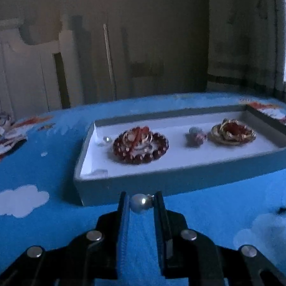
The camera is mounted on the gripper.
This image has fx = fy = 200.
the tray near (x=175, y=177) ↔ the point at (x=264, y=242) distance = 101 millimeters
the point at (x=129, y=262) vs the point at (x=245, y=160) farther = the point at (x=245, y=160)
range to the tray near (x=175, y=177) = 177 millimeters
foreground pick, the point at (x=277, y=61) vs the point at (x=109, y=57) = the point at (x=277, y=61)
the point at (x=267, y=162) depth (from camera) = 188 millimeters
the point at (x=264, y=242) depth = 120 millimeters
